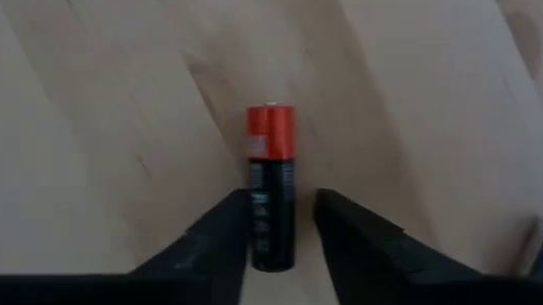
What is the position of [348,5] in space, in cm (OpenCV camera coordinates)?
(2.2, -4.3, 9.7)

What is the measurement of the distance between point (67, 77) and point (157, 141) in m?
0.035

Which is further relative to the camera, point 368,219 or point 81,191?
point 81,191

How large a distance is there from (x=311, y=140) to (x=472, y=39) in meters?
0.054

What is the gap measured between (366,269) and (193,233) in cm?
3.7

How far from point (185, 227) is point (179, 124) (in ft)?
0.110

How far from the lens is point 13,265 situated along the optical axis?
0.367ft

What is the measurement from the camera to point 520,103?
0.100 metres

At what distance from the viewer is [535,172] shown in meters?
0.103

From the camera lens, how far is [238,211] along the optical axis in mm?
85

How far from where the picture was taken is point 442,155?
0.338 feet

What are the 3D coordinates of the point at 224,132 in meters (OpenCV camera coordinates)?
(-0.015, -0.006, 0.103)

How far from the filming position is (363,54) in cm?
9.9

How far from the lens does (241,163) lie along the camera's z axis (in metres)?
0.105

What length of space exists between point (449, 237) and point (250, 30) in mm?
88

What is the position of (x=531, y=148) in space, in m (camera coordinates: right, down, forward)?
(0.076, -0.001, 0.102)

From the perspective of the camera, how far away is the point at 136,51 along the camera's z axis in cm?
10.0

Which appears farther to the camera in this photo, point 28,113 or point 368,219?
point 28,113

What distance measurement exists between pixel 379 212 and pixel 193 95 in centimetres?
6.7

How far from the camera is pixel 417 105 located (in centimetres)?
10.1

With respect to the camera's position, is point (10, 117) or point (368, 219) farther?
point (10, 117)
